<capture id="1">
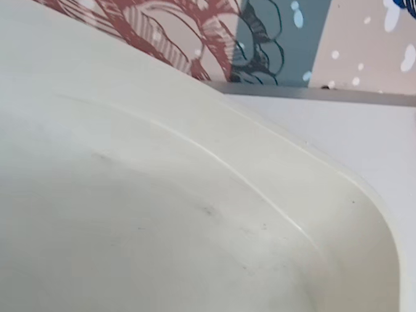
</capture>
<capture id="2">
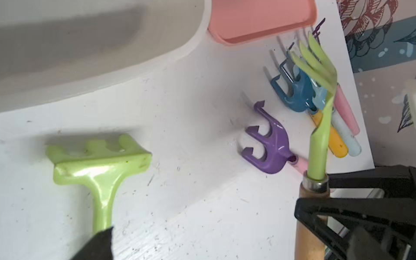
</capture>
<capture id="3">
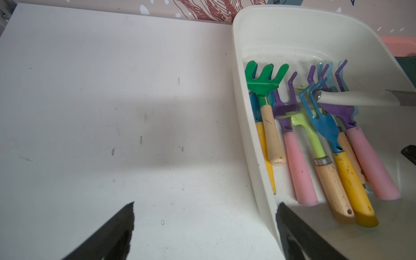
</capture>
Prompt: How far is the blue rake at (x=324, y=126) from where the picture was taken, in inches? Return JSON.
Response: {"estimate_in": 8.9}

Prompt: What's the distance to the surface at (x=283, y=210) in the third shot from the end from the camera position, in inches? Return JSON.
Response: {"estimate_in": 12.2}

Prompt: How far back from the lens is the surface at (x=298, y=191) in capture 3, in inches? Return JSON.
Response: {"estimate_in": 8.2}

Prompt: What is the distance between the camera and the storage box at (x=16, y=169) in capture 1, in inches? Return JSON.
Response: {"estimate_in": 12.4}

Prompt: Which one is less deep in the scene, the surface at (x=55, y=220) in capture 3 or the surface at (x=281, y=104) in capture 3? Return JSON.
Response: {"estimate": "surface at (x=55, y=220) in capture 3"}

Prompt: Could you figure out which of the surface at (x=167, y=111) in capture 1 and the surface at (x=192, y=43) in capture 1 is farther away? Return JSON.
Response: {"estimate": "surface at (x=192, y=43) in capture 1"}

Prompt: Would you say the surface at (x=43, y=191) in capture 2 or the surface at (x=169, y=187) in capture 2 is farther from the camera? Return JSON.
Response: {"estimate": "surface at (x=169, y=187) in capture 2"}

